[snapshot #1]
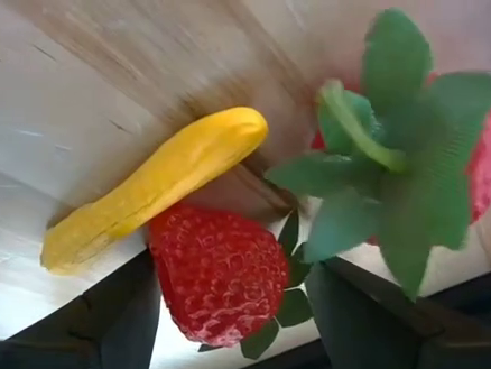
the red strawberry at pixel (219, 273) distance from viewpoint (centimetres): 8.3
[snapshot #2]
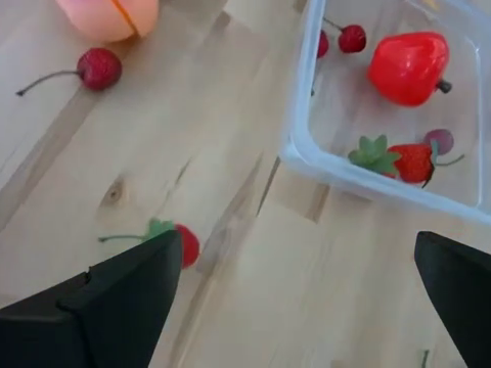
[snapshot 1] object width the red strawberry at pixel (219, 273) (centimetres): 3.1
